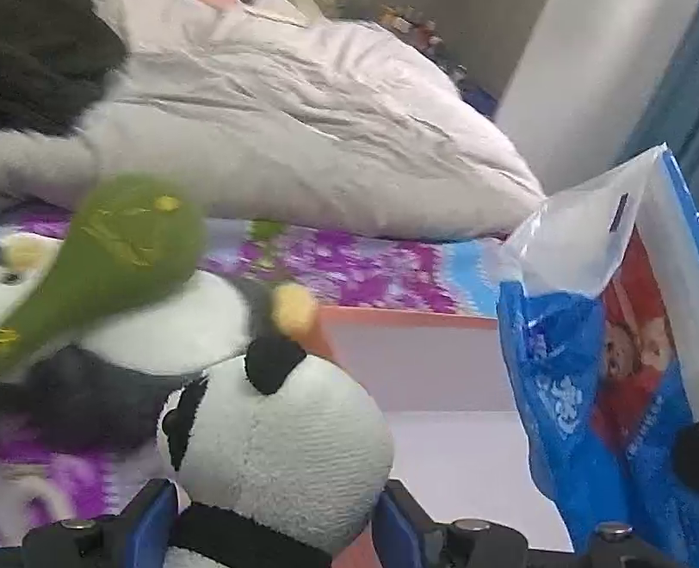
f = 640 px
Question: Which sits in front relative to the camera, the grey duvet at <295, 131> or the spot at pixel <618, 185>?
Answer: The spot at pixel <618, 185>

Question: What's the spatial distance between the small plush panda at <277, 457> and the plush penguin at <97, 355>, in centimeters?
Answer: 32.6 cm

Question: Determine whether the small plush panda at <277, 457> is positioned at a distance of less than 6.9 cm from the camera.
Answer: No

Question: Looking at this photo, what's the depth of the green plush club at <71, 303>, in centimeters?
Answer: 40.2 cm

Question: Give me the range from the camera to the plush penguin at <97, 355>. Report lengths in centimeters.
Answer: 41.6 cm

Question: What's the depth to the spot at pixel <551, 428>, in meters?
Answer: 0.173 m

